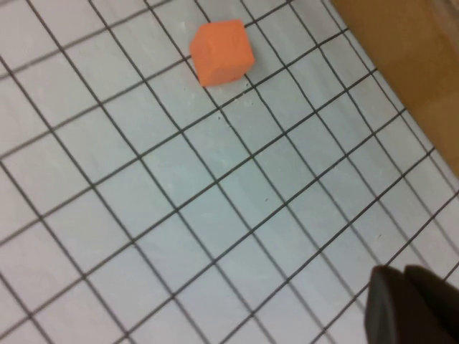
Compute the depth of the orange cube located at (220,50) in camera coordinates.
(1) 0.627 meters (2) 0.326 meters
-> 2
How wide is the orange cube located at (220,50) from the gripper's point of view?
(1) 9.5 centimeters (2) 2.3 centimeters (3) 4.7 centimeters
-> 3
